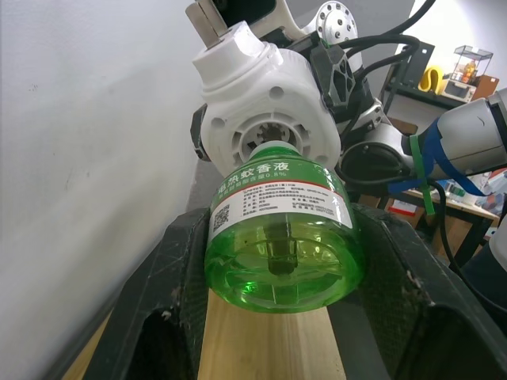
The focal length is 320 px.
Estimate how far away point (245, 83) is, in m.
0.114
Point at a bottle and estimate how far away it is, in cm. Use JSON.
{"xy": [283, 253], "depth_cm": 8.0}
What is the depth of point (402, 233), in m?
0.072
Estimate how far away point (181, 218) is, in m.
0.083
